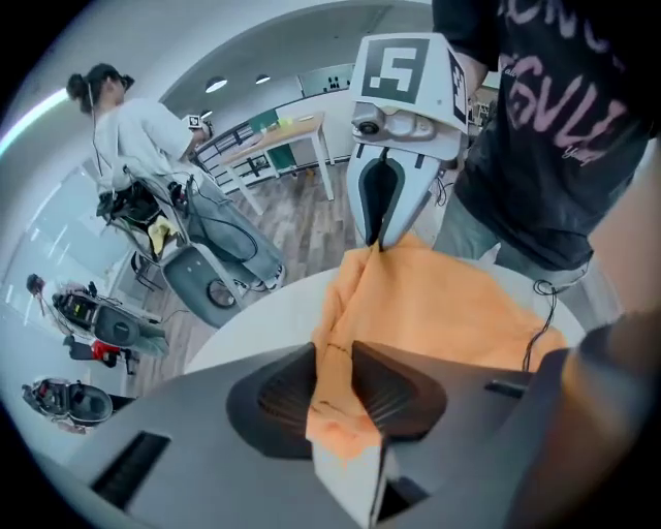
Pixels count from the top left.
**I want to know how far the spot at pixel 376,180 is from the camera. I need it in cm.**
16 cm

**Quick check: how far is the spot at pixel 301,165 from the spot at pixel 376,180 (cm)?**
242 cm

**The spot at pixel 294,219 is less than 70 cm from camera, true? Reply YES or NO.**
NO

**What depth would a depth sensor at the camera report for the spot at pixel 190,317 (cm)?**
124 cm

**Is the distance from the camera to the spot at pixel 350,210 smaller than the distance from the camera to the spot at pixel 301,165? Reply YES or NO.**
YES

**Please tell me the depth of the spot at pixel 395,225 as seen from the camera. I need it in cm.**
14 cm

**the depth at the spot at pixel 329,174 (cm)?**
190 cm

